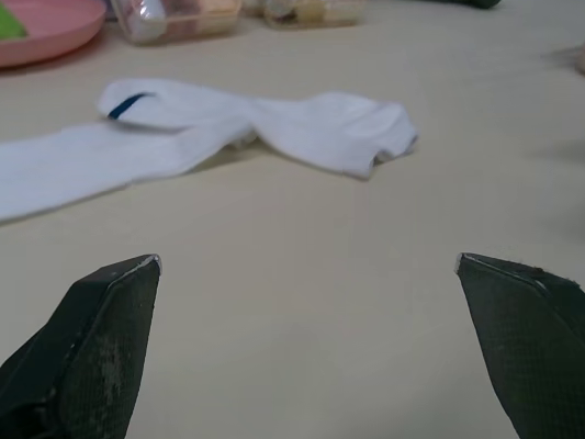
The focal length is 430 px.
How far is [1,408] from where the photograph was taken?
0.174ft

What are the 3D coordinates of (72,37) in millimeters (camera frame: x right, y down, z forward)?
(-199, -165, 388)

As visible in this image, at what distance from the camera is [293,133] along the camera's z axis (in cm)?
30.7

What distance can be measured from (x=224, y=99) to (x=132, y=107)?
0.067 meters

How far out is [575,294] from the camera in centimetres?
7.3

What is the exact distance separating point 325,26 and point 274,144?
0.311 m

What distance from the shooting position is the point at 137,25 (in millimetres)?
434

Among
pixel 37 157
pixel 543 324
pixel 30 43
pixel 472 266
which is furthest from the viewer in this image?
pixel 30 43

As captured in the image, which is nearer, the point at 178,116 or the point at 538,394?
the point at 538,394

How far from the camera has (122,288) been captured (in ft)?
0.251

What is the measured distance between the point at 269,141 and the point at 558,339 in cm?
24.1

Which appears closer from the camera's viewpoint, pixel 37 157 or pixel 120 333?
pixel 120 333

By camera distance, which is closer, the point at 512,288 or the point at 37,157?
the point at 512,288

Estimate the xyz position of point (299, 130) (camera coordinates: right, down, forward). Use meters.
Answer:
(0.005, -0.063, 0.313)

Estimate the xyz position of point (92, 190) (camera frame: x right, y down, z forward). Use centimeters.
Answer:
(-11.7, -1.7, 25.1)

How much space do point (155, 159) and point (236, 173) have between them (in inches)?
2.12

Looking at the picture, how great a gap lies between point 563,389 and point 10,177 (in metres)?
0.287

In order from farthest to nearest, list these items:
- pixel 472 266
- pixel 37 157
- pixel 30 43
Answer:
pixel 30 43 > pixel 37 157 > pixel 472 266

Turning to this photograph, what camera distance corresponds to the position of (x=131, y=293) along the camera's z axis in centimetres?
8.1

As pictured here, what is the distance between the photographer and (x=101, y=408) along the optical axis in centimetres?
6.5

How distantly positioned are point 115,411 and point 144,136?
9.97 inches

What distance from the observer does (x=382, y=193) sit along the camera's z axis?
25.8cm

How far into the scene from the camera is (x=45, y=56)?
0.377 m
